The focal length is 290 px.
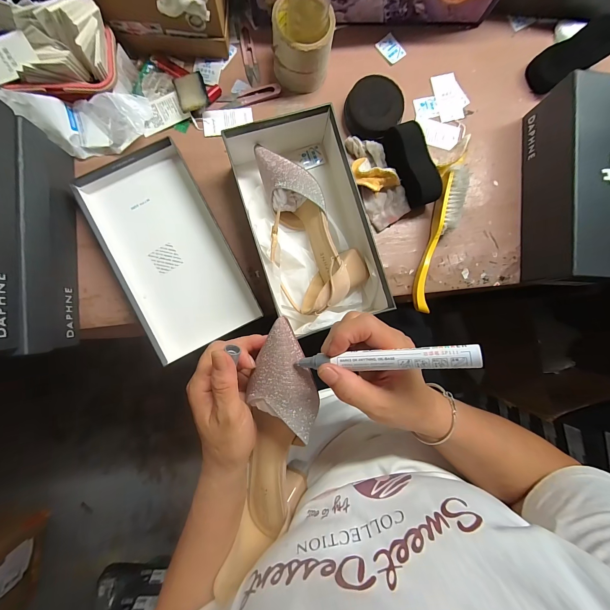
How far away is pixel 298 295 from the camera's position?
0.432 metres

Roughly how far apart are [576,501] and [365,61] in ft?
2.075

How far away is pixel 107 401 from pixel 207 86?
1175 millimetres

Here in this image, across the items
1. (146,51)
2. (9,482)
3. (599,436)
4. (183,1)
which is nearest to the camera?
(183,1)

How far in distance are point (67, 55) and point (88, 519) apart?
4.510ft

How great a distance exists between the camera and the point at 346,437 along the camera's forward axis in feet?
1.149

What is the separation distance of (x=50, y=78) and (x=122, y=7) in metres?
0.139

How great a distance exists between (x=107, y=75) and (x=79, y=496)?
1324 millimetres

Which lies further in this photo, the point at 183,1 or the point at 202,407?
the point at 183,1

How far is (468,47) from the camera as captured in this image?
497mm

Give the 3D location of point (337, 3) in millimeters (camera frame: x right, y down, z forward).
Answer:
(50, -460, 440)

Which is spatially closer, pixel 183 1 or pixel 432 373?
pixel 183 1

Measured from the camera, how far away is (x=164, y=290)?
0.451 meters

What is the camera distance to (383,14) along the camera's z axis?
46.4cm

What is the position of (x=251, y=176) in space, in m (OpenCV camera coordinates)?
(-0.087, -0.207, 0.465)

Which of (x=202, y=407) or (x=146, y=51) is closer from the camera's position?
(x=202, y=407)

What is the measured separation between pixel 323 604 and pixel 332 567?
0.074ft

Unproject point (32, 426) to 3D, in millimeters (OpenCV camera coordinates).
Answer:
(-991, 441, 1048)

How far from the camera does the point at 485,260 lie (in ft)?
1.595

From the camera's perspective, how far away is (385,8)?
1.487 ft

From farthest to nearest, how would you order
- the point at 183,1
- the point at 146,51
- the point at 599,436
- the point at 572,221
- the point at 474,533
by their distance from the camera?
the point at 599,436, the point at 146,51, the point at 572,221, the point at 183,1, the point at 474,533

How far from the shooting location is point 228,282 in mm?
458

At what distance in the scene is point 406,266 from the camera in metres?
0.479
